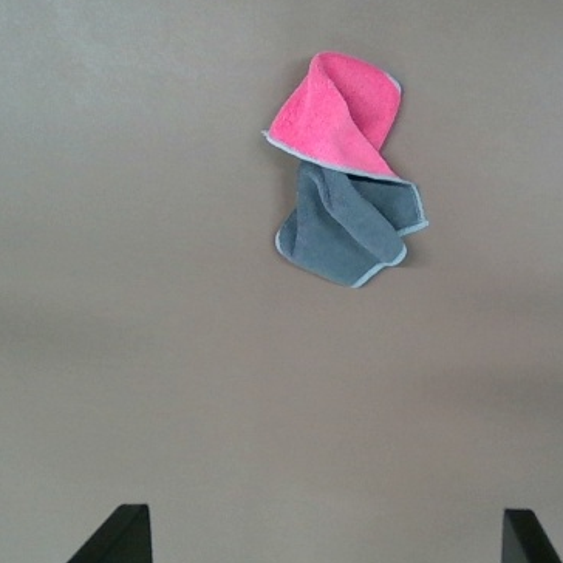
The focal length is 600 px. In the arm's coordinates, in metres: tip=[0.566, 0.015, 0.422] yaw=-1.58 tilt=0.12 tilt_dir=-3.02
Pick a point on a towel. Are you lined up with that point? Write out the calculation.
Towel: pixel (356, 211)
Spot straight below the gripper: (348, 263)
Error right in the image ≈ 0.009 m
Error up in the image ≈ 0.052 m
Image right, in the arm's axes = (cos(yaw), sin(yaw)) = (cos(-1.58), sin(-1.58)) = (-0.009, -1.000)
Image up, in the arm's axes = (-sin(yaw), cos(yaw)) = (1.000, -0.009)
Move = error right · image right + error up · image up = 0.009 · (-0.009, -1.000) + 0.052 · (1.000, -0.009) = (0.052, -0.009) m
Goal = tip + move = (0.566, 0.015) + (0.052, -0.009) = (0.618, 0.006) m
Length of the move = √(0.052² + (-0.009)²) = 0.053 m
Lined up (within 0.02 m)? 0.053 ≥ 0.02, so no
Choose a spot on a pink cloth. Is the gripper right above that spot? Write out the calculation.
Pink cloth: pixel (334, 121)
Spot straight below the gripper: (348, 263)
Error right in the image ≈ -0.008 m
Error up in the image ≈ 0.126 m
Image right, in the arm's axes = (cos(yaw), sin(yaw)) = (cos(-1.58), sin(-1.58)) = (-0.009, -1.000)
Image up, in the arm's axes = (-sin(yaw), cos(yaw)) = (1.000, -0.009)
Move = error right · image right + error up · image up = -0.008 · (-0.009, -1.000) + 0.126 · (1.000, -0.009) = (0.126, 0.007) m
Goal = tip + move = (0.566, 0.015) + (0.126, 0.007) = (0.692, 0.022) m
Length of the move = √(0.126² + 0.007²) = 0.126 m
Lined up (within 0.02 m)? 0.126 ≥ 0.02, so no
